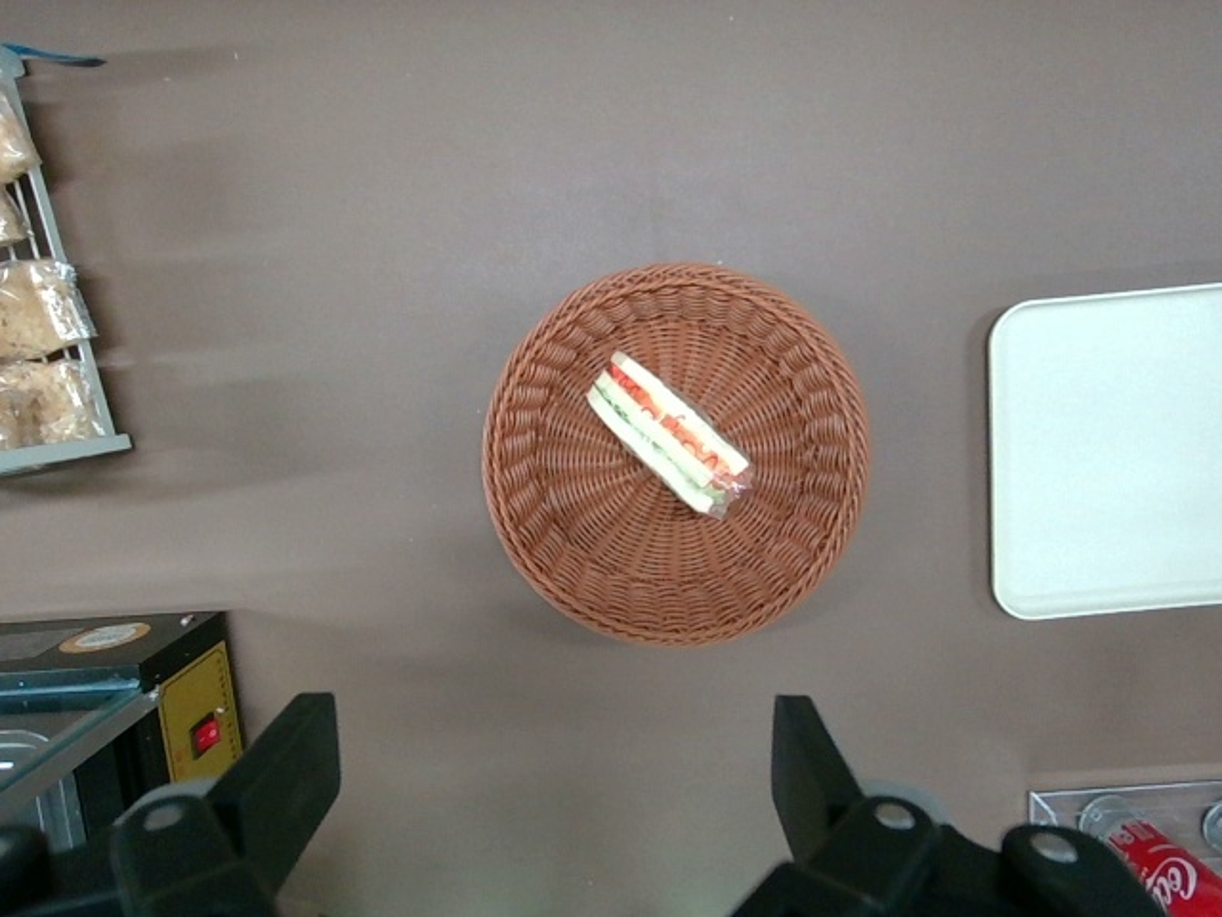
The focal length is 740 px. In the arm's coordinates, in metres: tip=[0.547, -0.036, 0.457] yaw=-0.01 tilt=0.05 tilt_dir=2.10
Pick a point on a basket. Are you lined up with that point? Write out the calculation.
Basket: at (596, 533)
Where the gripper would land: (612, 466)
Offset right in the picture ≈ -0.014 m
Offset up in the picture ≈ -0.056 m
Picture right, in the arm's axes = (cos(yaw), sin(yaw)) = (cos(-0.01), sin(-0.01)) = (1.000, -0.010)
Picture up, in the arm's axes = (-sin(yaw), cos(yaw)) = (0.010, 1.000)
Move = offset right * picture right + offset up * picture up = -0.014 * (1.000, -0.010) + (-0.056) * (0.010, 1.000) = (-0.015, -0.056) m
New position = tip + move = (0.547, -0.036) + (-0.015, -0.056) = (0.532, -0.092) m
Length of the move = sqrt((-0.015)^2 + (-0.056)^2) = 0.058 m
Lined up (within 0.02 m)? 0.058 >= 0.02, so no
